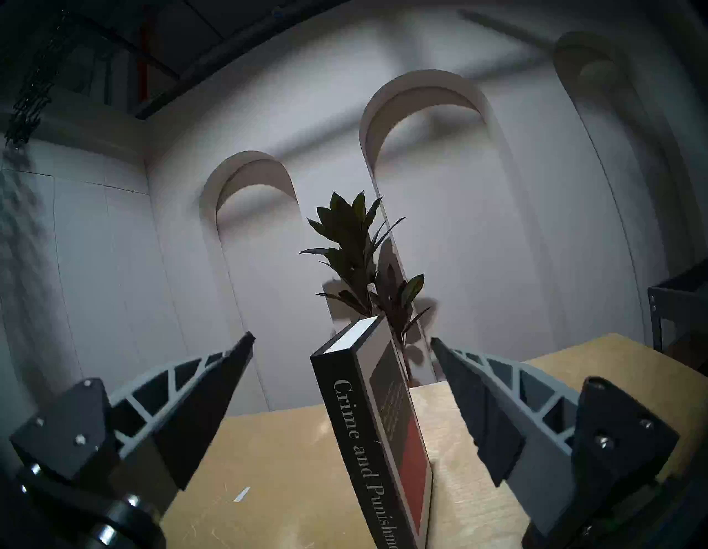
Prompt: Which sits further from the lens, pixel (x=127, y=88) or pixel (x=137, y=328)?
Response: Pixel (x=127, y=88).

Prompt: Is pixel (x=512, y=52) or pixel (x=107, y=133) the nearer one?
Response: Pixel (x=512, y=52).

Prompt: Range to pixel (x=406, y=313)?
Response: 1.49 metres.

